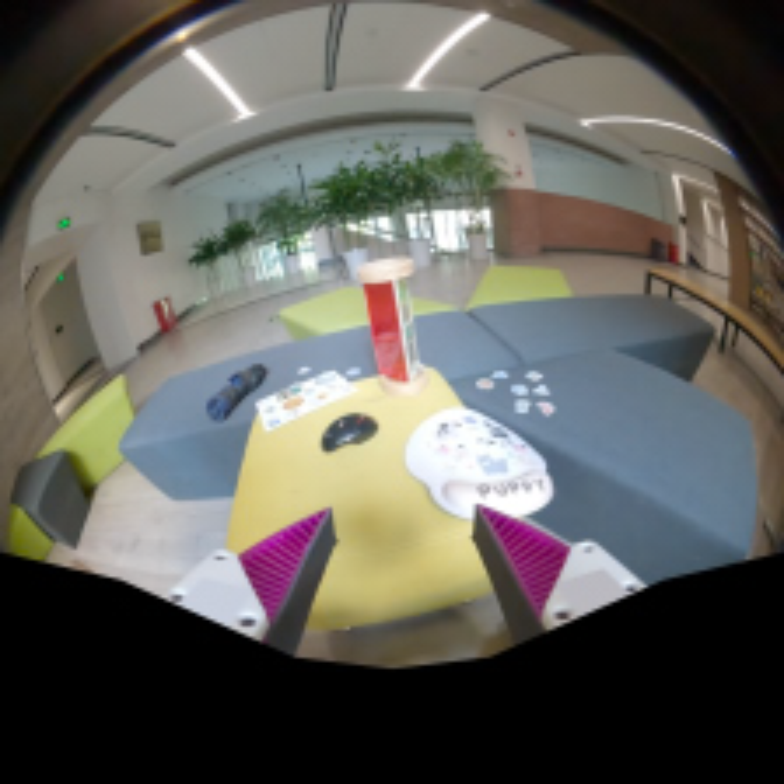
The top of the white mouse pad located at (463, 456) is 1.8 cm above the table.
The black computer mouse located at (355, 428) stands 2.7 cm high.
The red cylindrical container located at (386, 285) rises 24.5 cm from the table.
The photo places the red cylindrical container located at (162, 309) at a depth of 397.8 cm.
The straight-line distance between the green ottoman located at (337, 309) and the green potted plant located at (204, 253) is 567.9 cm.
